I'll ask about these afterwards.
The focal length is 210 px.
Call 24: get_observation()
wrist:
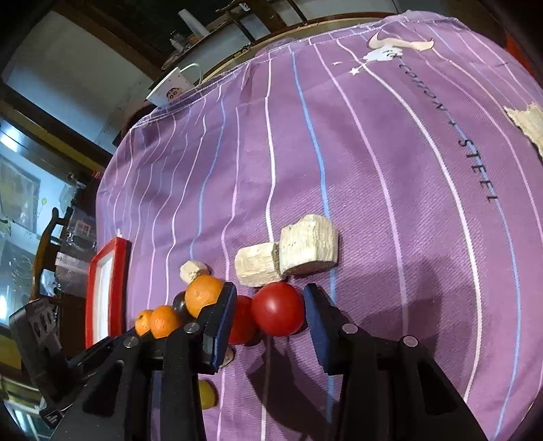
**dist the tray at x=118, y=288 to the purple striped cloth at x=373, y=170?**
34.4cm

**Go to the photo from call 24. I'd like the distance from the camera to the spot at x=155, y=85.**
107.3cm

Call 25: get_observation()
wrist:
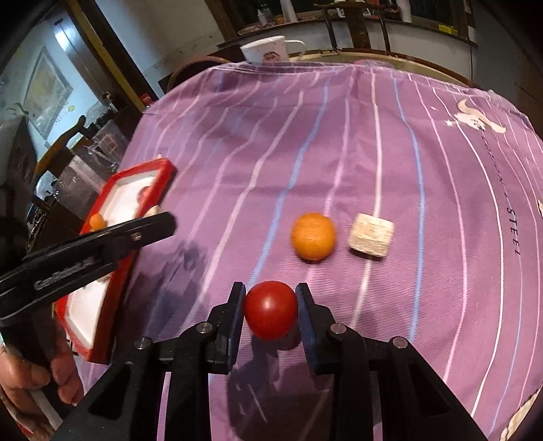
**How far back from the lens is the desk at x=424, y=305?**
10.9cm

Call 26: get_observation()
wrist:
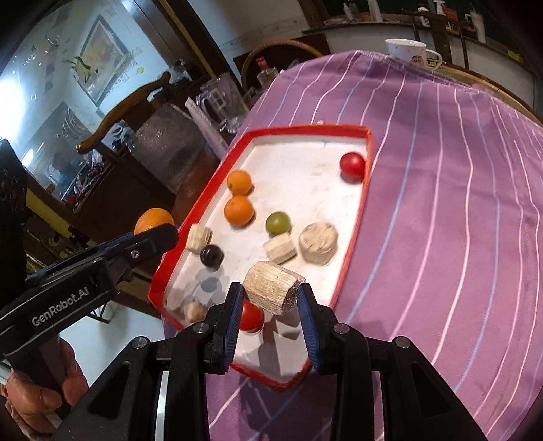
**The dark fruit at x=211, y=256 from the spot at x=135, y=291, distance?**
126.6cm

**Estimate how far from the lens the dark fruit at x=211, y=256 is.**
22.5cm

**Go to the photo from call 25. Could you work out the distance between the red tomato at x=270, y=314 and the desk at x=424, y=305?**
10.9cm

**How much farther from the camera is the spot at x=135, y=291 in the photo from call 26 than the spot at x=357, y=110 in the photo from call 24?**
97.9cm

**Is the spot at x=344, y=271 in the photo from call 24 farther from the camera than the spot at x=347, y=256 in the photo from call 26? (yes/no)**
no

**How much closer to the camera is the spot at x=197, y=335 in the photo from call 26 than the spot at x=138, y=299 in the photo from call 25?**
11.8cm

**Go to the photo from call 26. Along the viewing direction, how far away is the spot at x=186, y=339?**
6.9cm

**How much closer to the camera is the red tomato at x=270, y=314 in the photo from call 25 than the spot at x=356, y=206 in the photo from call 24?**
2.6cm

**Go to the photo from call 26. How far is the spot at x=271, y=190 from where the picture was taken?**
26.4cm

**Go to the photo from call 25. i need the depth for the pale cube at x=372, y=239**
12.9cm

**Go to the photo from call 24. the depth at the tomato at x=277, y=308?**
10.6cm

